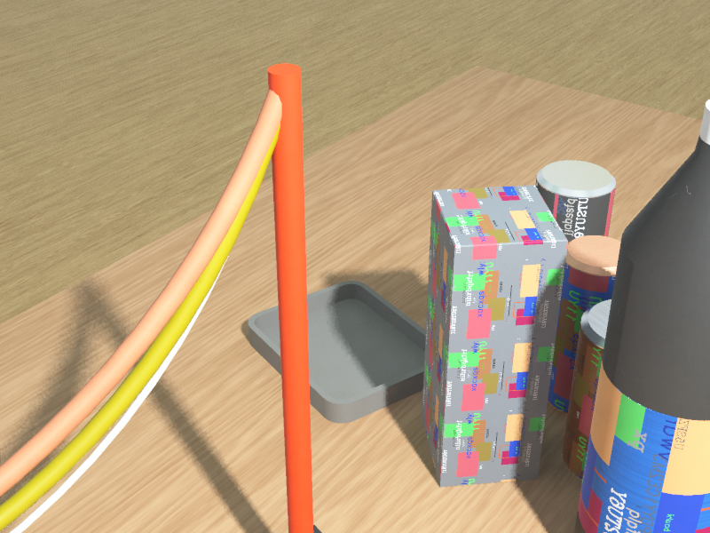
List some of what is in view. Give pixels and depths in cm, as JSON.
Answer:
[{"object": "tray", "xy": [351, 350], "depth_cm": 83.3}, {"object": "box", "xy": [490, 331], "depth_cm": 63.5}]

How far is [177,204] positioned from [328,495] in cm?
201.2

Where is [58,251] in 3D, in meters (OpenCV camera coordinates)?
(-0.716, -0.035, 2.421)

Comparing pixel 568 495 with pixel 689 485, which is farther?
pixel 568 495

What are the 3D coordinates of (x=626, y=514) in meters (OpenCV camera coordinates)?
(0.155, 0.141, 0.573)

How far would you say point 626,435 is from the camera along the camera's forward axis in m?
0.550

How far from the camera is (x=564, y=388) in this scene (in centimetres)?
75.3

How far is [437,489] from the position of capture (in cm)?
69.9

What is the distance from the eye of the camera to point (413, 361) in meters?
0.821

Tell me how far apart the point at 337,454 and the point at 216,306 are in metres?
0.223

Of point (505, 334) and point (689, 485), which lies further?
point (505, 334)

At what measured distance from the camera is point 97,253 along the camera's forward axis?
2.414 m

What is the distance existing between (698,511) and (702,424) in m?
0.064

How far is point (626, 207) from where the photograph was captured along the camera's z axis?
1057 millimetres

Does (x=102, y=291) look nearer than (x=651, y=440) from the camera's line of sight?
No

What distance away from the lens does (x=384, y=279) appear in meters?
0.934

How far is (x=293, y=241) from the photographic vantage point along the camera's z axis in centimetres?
47.9

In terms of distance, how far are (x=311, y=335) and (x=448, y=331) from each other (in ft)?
0.780
